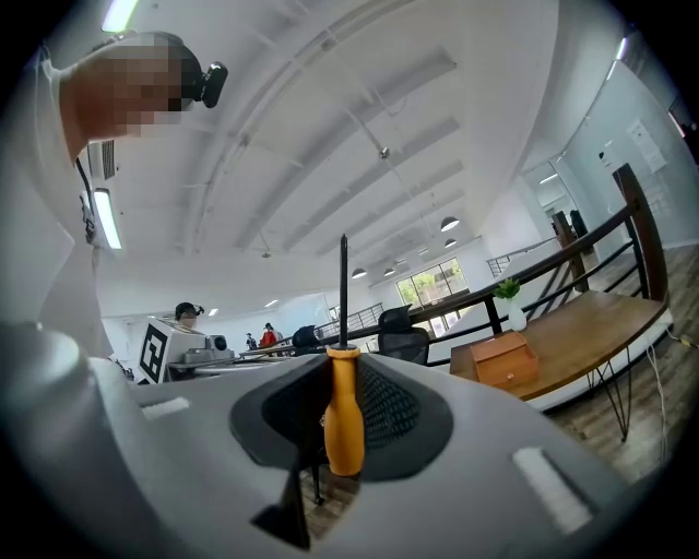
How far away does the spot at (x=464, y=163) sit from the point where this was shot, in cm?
Around 354.3 cm
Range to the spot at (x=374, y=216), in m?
Around 5.132 m
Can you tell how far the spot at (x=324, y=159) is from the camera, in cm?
Around 242.5 cm
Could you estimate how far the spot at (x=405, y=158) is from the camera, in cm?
Around 305.6 cm
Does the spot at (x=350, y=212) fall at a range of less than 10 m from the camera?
Yes
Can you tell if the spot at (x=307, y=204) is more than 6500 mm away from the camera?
No
